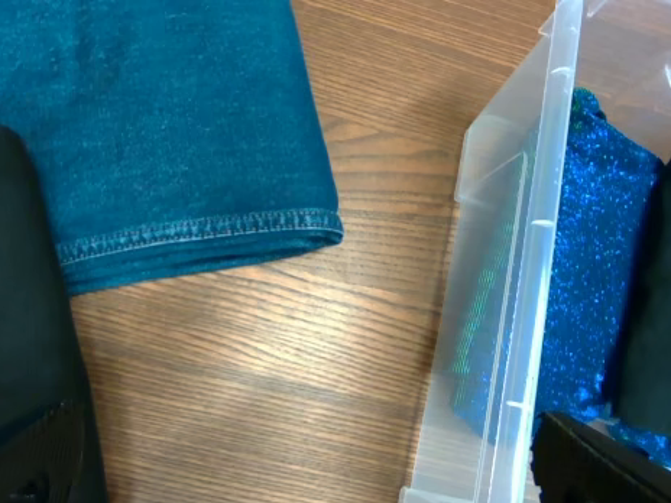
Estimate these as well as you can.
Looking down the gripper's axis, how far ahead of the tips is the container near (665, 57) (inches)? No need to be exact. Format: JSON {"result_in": 9}
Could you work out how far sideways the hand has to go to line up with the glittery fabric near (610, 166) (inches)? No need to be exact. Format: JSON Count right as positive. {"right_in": 8}
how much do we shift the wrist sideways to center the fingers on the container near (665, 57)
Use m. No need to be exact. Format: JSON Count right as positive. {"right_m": 0.21}
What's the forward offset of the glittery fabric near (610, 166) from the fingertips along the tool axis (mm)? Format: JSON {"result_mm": 229}
